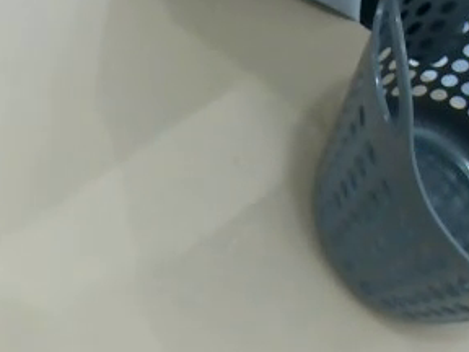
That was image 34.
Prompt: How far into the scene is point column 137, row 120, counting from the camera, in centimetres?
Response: Roughly 48.9 cm.

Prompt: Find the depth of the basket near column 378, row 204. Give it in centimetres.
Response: Roughly 33.5 cm.

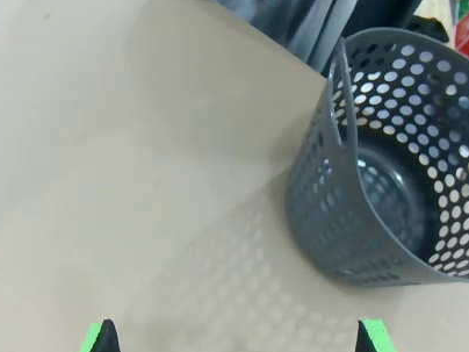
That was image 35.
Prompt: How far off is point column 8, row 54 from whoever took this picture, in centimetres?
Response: Roughly 50.0 cm.

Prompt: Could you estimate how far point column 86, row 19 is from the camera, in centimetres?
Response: Roughly 54.2 cm.

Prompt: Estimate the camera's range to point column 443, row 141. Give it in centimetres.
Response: Roughly 44.9 cm.

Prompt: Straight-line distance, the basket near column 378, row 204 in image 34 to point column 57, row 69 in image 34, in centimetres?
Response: Roughly 30.6 cm.

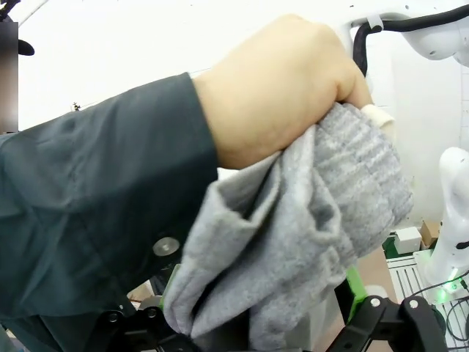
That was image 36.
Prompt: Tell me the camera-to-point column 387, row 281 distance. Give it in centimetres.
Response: Roughly 53.1 cm.

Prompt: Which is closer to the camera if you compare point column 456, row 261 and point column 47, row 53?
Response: Point column 456, row 261.

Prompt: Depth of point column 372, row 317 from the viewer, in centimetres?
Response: Roughly 8.3 cm.

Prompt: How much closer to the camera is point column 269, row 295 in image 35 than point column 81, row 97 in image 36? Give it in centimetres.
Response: 140.1 cm.

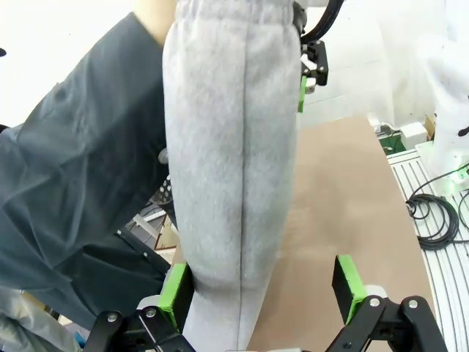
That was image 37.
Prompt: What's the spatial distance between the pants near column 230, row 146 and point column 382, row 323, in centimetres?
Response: Roughly 9.1 cm.

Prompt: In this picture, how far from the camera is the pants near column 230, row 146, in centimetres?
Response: Roughly 10.1 cm.

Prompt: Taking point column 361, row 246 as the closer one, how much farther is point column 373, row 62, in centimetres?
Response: Roughly 92.1 cm.

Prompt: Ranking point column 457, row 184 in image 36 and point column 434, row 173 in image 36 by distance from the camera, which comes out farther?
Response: Point column 434, row 173 in image 36.

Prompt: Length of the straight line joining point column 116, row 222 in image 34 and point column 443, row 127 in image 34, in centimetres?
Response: Roughly 30.0 cm.

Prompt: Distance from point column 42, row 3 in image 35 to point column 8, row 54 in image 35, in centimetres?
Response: Roughly 10.3 cm.

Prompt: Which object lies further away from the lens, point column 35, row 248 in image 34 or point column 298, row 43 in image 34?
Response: Point column 298, row 43 in image 34.

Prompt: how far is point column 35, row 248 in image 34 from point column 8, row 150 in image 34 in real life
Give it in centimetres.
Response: Roughly 8.6 cm.

